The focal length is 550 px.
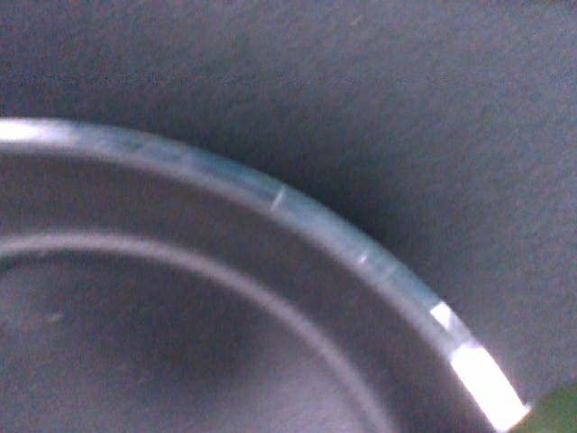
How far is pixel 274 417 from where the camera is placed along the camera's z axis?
151 mm

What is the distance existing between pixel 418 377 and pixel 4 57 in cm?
13.9

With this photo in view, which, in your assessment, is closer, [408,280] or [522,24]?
[408,280]

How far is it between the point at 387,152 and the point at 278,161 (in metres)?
0.031

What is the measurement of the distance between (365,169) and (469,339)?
0.185 feet

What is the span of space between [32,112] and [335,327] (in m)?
0.102

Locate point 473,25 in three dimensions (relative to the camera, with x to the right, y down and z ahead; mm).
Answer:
(51, -53, 152)

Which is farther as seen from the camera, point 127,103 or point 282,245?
point 127,103

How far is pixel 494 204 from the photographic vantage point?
0.152m

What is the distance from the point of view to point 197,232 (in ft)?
0.453

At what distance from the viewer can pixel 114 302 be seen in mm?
152

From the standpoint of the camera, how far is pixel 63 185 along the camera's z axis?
134 millimetres

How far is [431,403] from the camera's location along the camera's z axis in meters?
0.130

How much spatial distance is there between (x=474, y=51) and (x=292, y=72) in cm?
5.0

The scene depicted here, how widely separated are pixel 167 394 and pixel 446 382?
76mm

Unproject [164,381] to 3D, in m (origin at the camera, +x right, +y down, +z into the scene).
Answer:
(-0.035, 0.045, 0.152)

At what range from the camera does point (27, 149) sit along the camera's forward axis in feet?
0.394

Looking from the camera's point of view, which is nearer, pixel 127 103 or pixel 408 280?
pixel 408 280

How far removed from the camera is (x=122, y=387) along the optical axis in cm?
15.2

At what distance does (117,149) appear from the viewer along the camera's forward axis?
118mm

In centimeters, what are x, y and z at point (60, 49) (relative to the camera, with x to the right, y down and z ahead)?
(-6.4, -4.7, 15.4)
